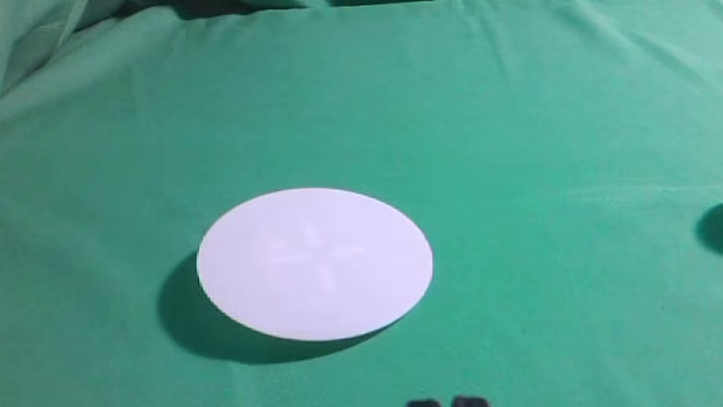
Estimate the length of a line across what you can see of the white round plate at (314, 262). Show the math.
True size ≈ 11.9 cm
Opposite edges: (197, 264), (431, 264)
Apparent size = 431 - 197 = 234 px
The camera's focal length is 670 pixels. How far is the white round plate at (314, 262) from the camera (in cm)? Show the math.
Distance = focal length × true size / apparent size = 670 × 11.9 / 234 = 34.1 cm
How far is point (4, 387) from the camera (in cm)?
29.7
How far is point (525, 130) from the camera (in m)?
0.467
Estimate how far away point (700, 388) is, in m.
0.289
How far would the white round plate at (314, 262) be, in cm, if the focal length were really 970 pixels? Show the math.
Distance = focal length × true size / apparent size = 970 × 11.9 / 234 = 49.3 cm
